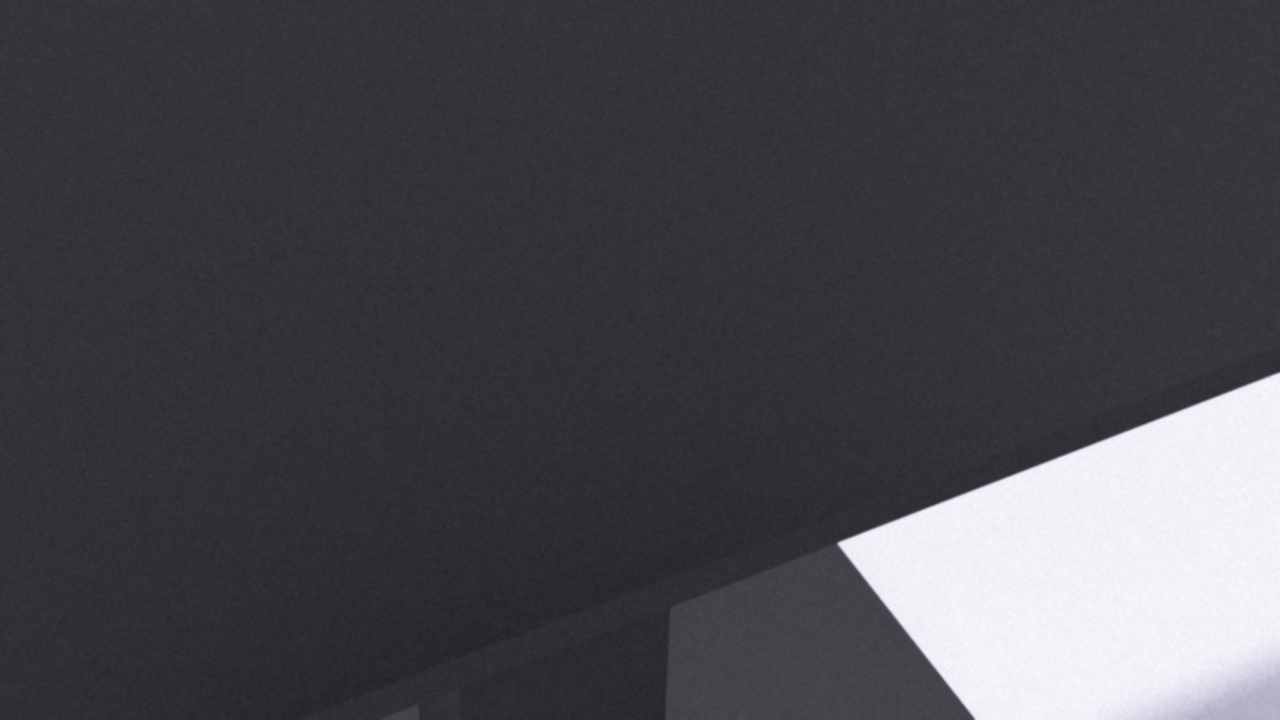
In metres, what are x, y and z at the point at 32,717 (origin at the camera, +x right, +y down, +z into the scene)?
(-0.121, 0.071, 0.534)

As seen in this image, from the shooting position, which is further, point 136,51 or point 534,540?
point 534,540

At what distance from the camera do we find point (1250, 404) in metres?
0.795

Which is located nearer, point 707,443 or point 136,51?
point 136,51

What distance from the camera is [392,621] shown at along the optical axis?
1.867 ft

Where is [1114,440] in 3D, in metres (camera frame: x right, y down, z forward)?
(0.139, 0.024, 0.782)

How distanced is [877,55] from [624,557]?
0.433 feet

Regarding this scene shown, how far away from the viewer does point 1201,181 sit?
1.998ft

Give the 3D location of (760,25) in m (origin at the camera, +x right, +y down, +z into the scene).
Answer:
(0.023, -0.064, 0.510)

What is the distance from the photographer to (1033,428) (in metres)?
0.639

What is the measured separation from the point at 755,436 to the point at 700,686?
0.422 feet

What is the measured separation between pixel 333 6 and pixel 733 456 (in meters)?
0.172

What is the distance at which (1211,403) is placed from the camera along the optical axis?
79.5 centimetres

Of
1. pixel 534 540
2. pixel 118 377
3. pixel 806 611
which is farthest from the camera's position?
pixel 806 611

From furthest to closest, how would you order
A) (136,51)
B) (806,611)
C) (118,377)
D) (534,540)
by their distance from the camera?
(806,611) > (534,540) > (118,377) > (136,51)

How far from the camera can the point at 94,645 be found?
52.9 cm

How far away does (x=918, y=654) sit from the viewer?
2.321 ft

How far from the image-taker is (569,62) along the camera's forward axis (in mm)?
492

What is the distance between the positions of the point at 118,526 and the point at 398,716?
190 millimetres

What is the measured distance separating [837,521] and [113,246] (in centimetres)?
21.7

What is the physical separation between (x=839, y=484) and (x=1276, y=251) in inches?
4.83

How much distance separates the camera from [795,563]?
0.730m

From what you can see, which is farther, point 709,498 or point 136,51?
point 709,498
